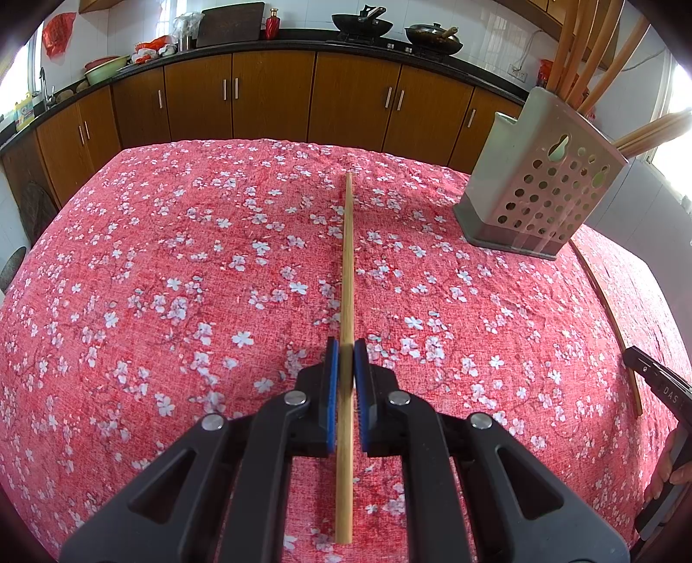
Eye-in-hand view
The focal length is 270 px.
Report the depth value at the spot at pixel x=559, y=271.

21.1 cm from the camera.

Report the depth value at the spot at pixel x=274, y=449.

5.6 cm from the camera.

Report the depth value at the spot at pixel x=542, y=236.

19.7 cm from the camera.

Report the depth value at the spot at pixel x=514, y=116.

98.7 cm from the camera.

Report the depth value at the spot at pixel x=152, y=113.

88.6 cm from the camera.

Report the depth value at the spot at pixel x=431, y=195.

24.1 cm from the camera.

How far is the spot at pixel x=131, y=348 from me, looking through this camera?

10.6 cm or so.

